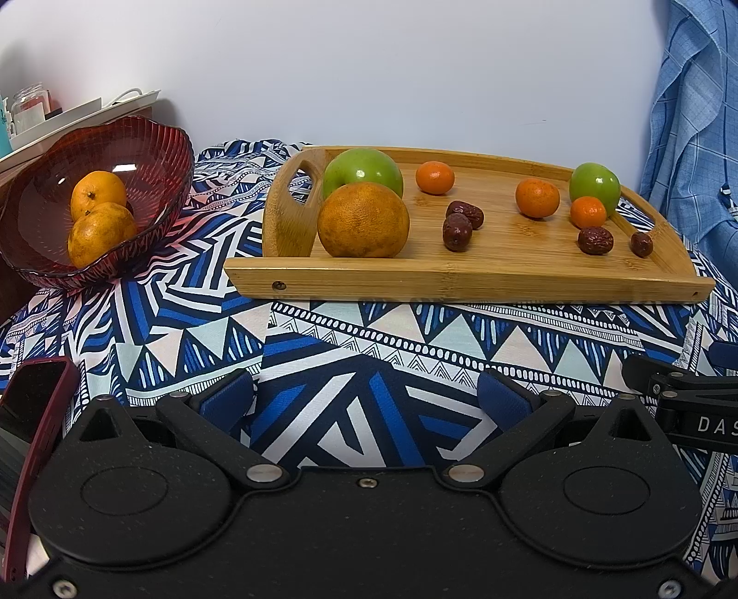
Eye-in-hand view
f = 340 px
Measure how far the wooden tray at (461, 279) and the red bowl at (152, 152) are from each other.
Straight line: 320 mm.
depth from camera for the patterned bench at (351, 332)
About 178 mm from the camera.
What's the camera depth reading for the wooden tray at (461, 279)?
It's roughly 179 mm from the lens.
